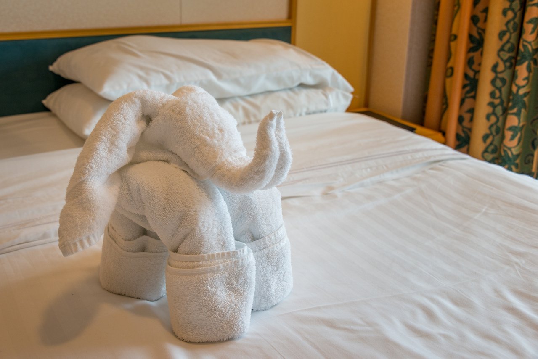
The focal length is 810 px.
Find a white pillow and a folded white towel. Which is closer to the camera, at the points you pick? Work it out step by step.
White pillow: pixel (239, 107), depth ≈ 177.9 cm
Folded white towel: pixel (181, 209), depth ≈ 101.8 cm
Comparison: 101.8 < 177.9
Closer to the camera: folded white towel
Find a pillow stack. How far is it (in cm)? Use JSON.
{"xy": [202, 67], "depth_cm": 174.6}
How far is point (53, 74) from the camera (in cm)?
187.9
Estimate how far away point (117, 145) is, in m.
1.026
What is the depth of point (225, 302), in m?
1.023
